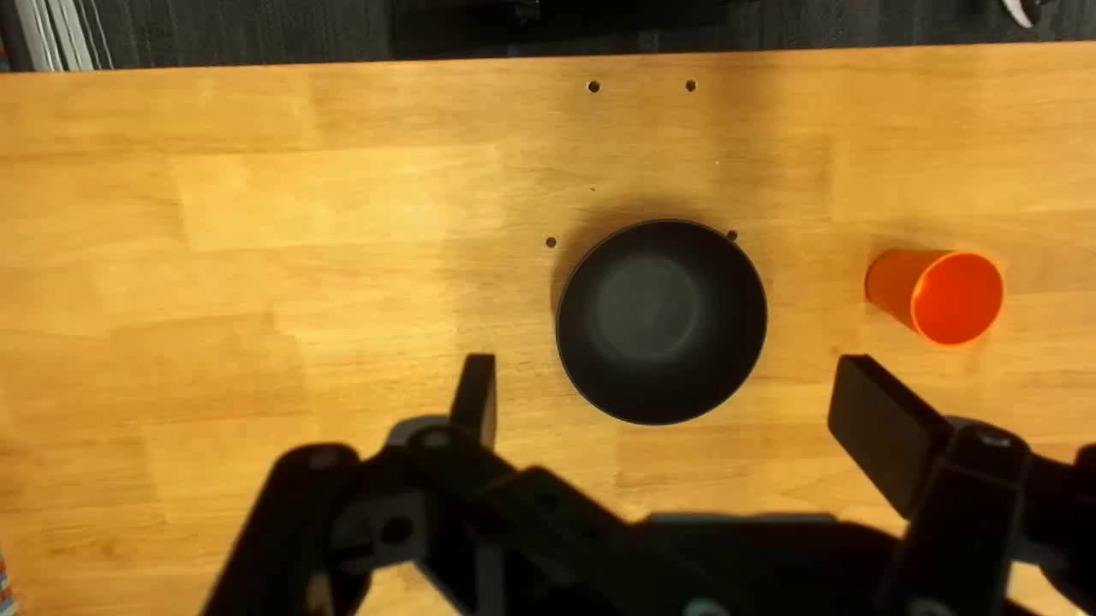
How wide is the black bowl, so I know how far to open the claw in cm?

17cm

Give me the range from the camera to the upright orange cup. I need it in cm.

55cm

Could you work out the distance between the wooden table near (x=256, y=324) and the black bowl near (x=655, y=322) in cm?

35cm

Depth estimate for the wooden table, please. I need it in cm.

55cm

